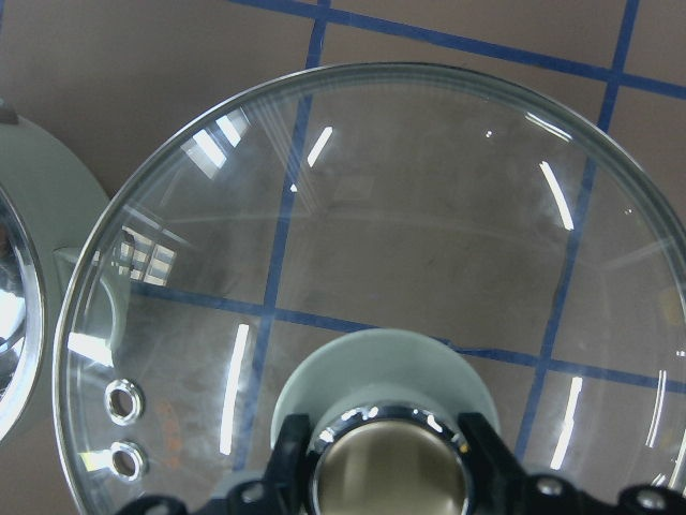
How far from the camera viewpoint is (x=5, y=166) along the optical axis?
0.273m

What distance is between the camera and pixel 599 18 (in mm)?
384

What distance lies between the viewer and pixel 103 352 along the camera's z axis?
0.209m

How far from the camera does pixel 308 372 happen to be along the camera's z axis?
0.157 meters

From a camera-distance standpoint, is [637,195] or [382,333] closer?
[382,333]

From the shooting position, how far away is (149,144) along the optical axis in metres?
0.387

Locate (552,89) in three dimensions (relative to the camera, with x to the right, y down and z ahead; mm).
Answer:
(160, -130, 390)

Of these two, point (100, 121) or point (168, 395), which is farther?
point (100, 121)

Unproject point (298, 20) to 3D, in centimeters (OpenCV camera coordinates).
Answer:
(-3.9, -17.8, 37.8)

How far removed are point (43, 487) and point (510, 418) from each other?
40.7cm

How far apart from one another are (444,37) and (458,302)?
20.7 cm

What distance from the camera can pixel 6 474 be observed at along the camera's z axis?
1.380 ft

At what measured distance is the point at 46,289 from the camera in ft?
0.898

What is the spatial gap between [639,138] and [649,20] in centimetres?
9.1

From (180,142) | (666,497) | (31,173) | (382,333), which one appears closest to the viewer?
(666,497)

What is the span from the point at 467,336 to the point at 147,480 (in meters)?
0.280

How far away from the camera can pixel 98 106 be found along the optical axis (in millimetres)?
382

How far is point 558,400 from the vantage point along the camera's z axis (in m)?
0.397

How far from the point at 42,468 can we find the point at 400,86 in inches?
17.30

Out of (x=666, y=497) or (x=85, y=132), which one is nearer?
(x=666, y=497)

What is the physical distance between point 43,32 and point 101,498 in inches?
13.64

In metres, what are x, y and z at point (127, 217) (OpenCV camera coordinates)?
(-0.090, -0.015, 0.201)

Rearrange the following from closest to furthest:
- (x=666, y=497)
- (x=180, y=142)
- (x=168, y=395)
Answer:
1. (x=666, y=497)
2. (x=180, y=142)
3. (x=168, y=395)
